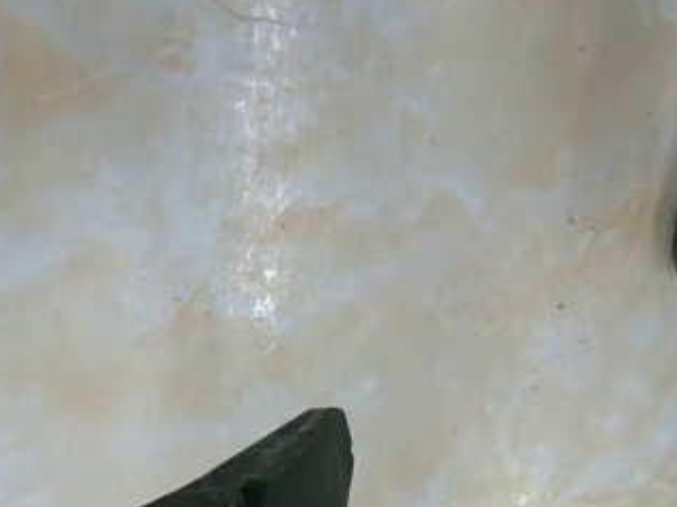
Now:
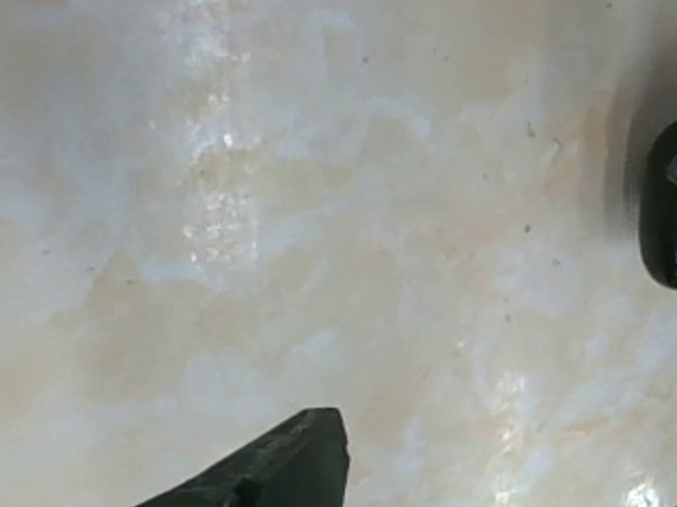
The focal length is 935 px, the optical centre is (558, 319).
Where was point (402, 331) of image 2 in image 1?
[437, 387]
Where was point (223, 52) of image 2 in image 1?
[314, 123]
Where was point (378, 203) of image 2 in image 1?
[430, 268]
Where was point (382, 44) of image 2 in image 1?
[449, 129]
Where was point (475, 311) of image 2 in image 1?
[505, 377]
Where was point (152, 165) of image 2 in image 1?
[242, 213]
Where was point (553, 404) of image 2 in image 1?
[567, 475]
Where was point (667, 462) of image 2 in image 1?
out of view
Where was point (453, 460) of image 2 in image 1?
out of view
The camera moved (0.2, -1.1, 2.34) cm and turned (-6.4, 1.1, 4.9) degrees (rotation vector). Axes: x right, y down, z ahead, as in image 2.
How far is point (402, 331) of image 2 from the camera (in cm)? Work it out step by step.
Same point in image 1: (437, 387)
Lens distortion: small
With the camera's turn undone = (437, 387) rotated by (6.4, -1.1, -4.9) degrees = (421, 293)
Parallax in y = 293 - 331 = -38 px
Pixels from centre = 293 - 319 = -26 px
Depth = (focal length · move down - pixels from centre · move ahead) / parallax = (935 · (-1.1) - (-26) · 2.34) / (-38) = (-1028.5 - (-60.84)) / (-38) = -967.66 / (-38) = 25.5 cm
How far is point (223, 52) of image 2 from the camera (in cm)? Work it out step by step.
Same point in image 1: (314, 123)
Lens distortion: small
With the camera's turn undone = (314, 123) rotated by (6.4, -1.1, -4.9) degrees = (266, 33)
Parallax in x = 266 - 223 = 43 px
Pixels from centre = 266 - 558 = -292 px
Depth = (focal length · move right - pixels from centre · move ahead) / parallax = (935 · 0.2 - (-292) · 2.34) / 43 = (187 - (-683.28)) / 43 = 870.28 / 43 = 20.2 cm
